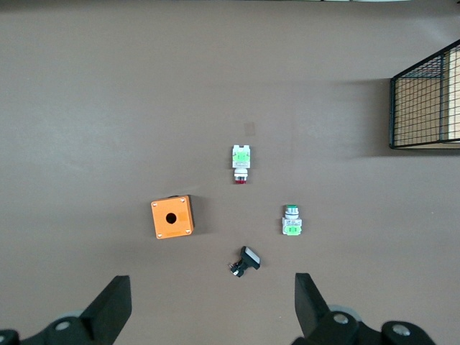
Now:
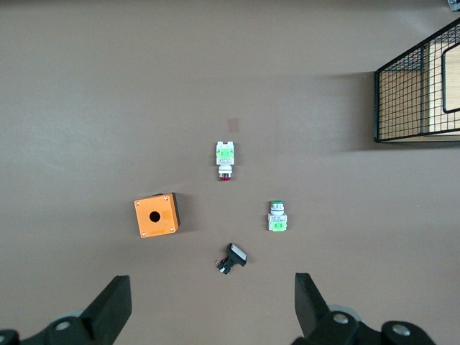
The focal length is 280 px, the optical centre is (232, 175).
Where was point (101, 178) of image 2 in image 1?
[118, 179]
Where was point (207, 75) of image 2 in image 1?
[225, 79]
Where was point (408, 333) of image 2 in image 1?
on the gripper
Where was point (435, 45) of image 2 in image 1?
[456, 53]
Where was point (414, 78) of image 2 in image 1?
[433, 86]
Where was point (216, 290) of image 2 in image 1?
[229, 292]
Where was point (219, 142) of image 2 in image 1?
[235, 146]
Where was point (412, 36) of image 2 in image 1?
[429, 43]
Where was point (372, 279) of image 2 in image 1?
[386, 285]
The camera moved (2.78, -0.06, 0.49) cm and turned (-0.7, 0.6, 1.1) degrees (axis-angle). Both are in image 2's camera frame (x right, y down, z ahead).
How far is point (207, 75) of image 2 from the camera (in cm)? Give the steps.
Same point in image 1: (225, 79)
Lens distortion: small
With the camera's turn undone = (225, 79) rotated by (0.7, -0.6, -1.1) degrees = (220, 75)
Parallax in x = 220 - 207 = 13 px
Pixels from centre = 220 - 232 = -12 px
Depth = (focal length × move right - pixels from centre × move ahead) / parallax = (280 × 2.78 - (-12) × 0.49) / 13 = (778.4 - (-5.88)) / 13 = 784.28 / 13 = 60.3 cm
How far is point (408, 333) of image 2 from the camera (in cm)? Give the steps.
Same point in image 1: it moves with the camera, so can't triangulate
Estimated depth ≈ 9.3 cm
